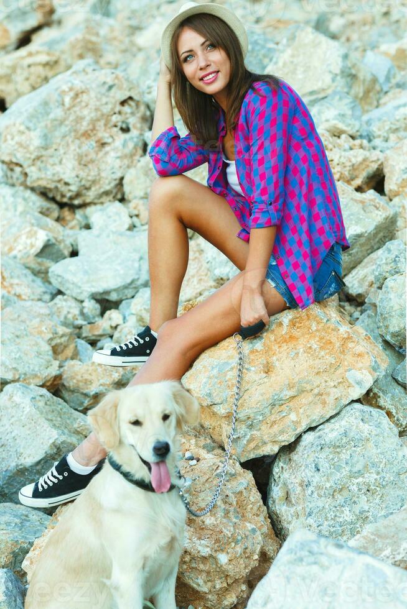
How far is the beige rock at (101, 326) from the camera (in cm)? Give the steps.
Endpoints: (82, 338), (121, 313)
True size ≈ 40.9 cm
Size in pixels = √((121 − 82)² + (338 − 313)²) = 46 px
Focal length ≈ 640 px
Distance = focal length × true size / size in pixels = 640 × 40.9 / 46 = 569.0 cm
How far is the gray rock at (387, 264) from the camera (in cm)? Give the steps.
Endpoints: (400, 239), (378, 288)
True size ≈ 36.8 cm
Size in pixels = √((400 − 378)² + (288 − 239)²) = 54 px
Distance = focal length × true size / size in pixels = 640 × 36.8 / 54 = 436.1 cm
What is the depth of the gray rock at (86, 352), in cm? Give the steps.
Endpoints: (83, 340), (83, 362)
True size ≈ 19.1 cm
Size in pixels = 362 − 340 = 22 px
Distance = focal length × true size / size in pixels = 640 × 19.1 / 22 = 555.6 cm
